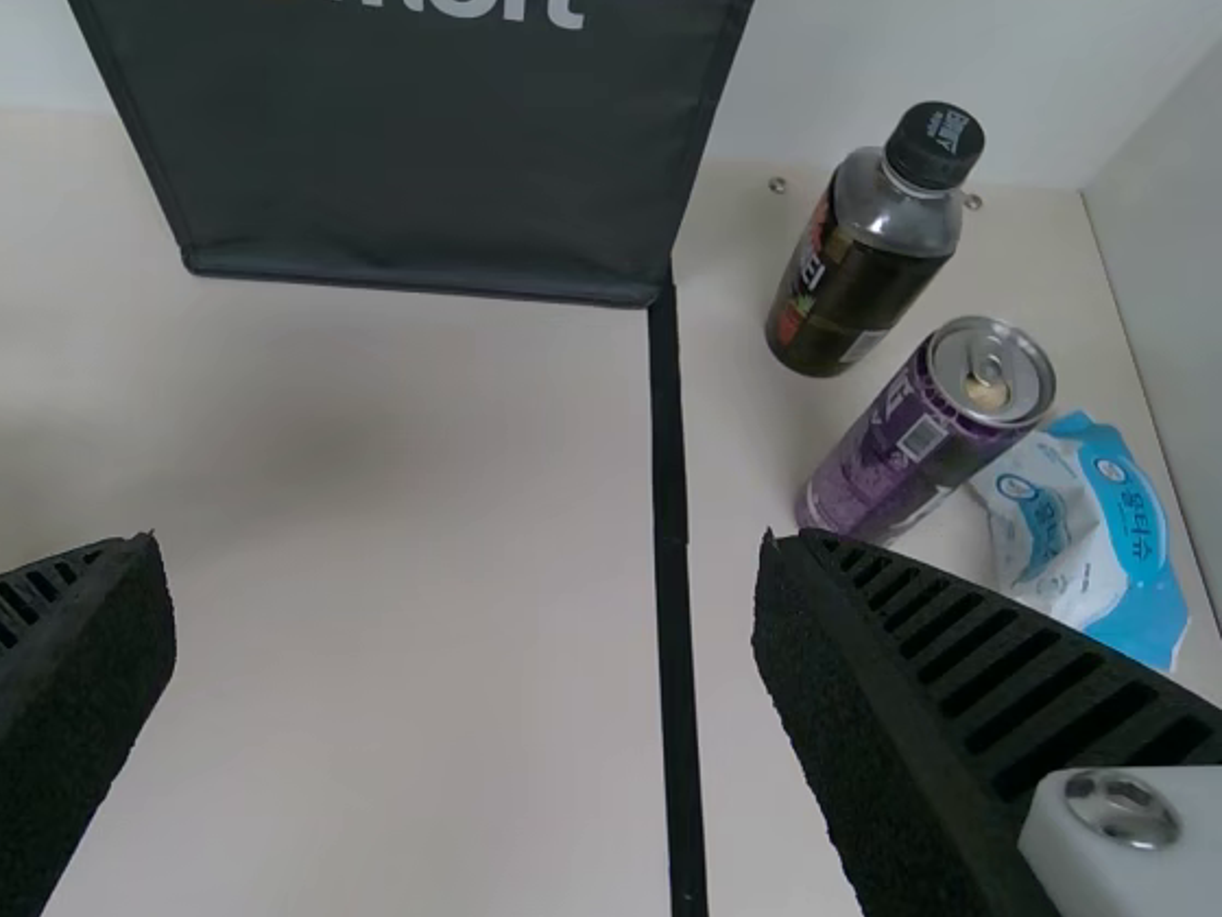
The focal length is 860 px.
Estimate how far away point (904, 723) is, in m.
0.077
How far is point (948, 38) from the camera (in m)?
0.519
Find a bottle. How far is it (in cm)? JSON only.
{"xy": [871, 252], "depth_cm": 43.0}
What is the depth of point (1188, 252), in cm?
51.7
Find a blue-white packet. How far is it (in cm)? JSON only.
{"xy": [1092, 538], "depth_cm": 42.1}
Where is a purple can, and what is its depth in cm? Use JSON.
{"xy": [919, 437], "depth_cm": 36.8}
